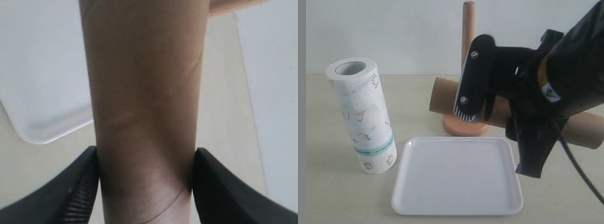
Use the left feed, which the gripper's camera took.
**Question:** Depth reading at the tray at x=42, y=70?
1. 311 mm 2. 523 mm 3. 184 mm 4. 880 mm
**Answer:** 1.

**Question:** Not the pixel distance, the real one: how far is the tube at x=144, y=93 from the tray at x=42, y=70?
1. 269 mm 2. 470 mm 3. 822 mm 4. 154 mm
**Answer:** 1.

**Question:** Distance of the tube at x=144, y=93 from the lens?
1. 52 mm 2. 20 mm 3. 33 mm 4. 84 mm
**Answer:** 4.

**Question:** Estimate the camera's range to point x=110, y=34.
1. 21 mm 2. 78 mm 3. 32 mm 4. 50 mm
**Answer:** 2.

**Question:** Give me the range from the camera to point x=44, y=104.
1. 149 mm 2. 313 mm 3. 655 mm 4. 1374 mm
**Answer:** 2.

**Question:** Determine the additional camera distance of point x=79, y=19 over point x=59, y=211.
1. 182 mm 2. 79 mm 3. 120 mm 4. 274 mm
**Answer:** 4.

